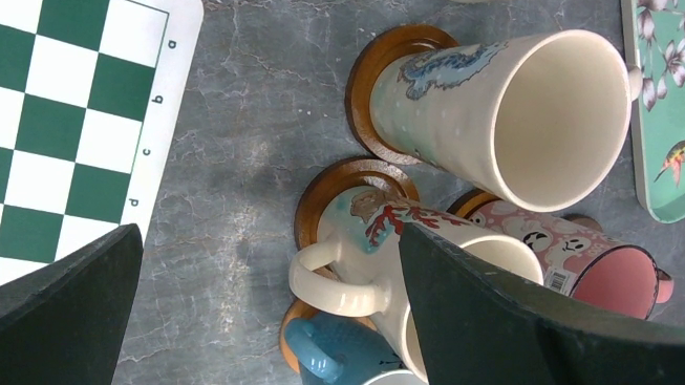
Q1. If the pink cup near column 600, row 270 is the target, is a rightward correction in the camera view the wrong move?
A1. no

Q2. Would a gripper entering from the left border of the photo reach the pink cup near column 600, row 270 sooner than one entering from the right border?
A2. no

